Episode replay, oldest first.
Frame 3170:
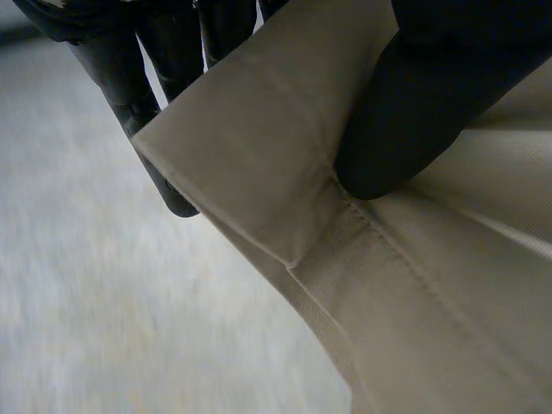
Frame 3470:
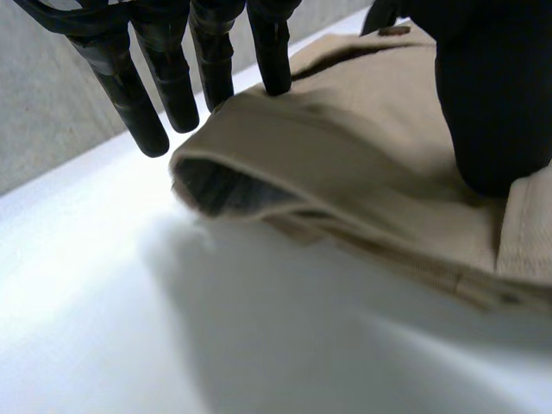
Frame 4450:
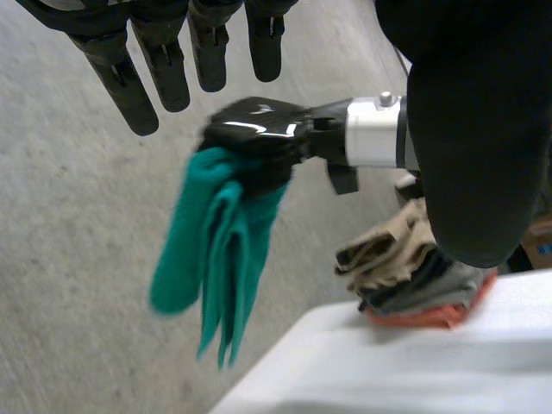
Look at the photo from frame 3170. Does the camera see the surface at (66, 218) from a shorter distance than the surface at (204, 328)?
nope
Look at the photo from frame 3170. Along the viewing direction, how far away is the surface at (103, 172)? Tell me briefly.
The surface at (103, 172) sits 854 millimeters from the camera.
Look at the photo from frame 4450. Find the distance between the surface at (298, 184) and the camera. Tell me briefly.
The depth of the surface at (298, 184) is 1175 millimeters.
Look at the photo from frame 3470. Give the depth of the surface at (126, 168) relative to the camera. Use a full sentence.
The camera sees the surface at (126, 168) at a depth of 399 millimeters.
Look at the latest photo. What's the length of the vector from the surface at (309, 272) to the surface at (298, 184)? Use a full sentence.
Going straight from the surface at (309, 272) to the surface at (298, 184) covers 307 millimeters.
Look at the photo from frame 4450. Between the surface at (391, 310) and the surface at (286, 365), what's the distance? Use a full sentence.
The surface at (391, 310) and the surface at (286, 365) are 269 millimeters apart.
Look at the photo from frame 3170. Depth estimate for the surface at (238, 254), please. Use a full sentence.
From the lens, the surface at (238, 254) is about 745 millimeters away.
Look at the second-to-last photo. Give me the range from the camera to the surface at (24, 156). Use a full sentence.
The camera is separated from the surface at (24, 156) by 489 millimeters.
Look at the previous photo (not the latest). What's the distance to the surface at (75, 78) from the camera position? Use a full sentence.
In camera coordinates, the surface at (75, 78) has a depth of 500 millimeters.
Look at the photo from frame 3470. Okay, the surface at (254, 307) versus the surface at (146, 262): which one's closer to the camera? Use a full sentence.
Looking at the surface at (254, 307) and the surface at (146, 262), the camera sits closer to the surface at (254, 307).
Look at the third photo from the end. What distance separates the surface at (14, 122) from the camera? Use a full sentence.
From the look of it, the surface at (14, 122) is 933 millimeters from the camera.
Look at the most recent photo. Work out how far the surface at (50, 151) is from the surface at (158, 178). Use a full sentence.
The Euclidean distance from the surface at (50, 151) to the surface at (158, 178) measures 219 millimeters.
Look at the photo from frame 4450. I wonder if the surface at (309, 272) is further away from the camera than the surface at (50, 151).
yep
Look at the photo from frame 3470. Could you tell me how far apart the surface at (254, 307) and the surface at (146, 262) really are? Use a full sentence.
Measured point to point, the surface at (254, 307) and the surface at (146, 262) are 104 millimeters apart.
